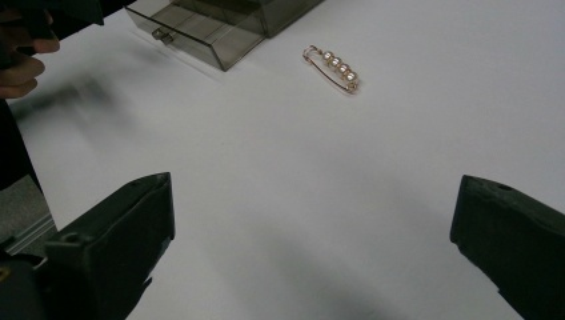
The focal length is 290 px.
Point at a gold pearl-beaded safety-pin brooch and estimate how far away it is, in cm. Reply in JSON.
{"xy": [335, 63], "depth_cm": 24.5}
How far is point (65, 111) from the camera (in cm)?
32.8
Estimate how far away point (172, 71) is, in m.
0.323
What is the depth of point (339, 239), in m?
0.159
